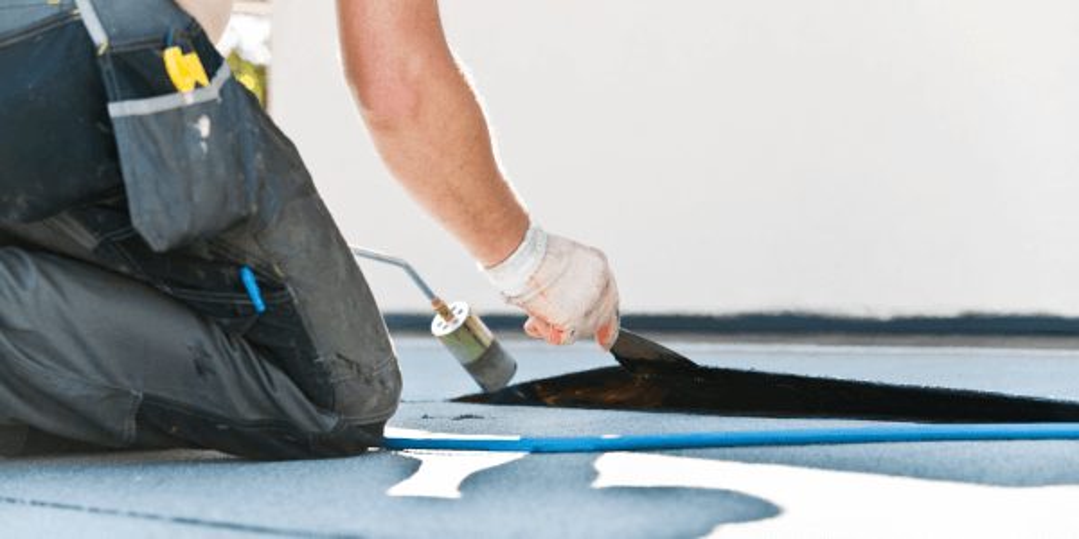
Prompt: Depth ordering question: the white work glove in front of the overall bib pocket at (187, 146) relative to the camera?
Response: No.

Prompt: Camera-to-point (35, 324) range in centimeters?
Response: 110.1 cm.

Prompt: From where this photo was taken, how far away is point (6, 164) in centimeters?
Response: It's 108.0 cm away.

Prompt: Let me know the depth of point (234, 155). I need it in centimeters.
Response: I'd estimate 110.4 cm.

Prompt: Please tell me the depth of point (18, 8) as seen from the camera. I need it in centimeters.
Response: Depth: 108.6 cm.

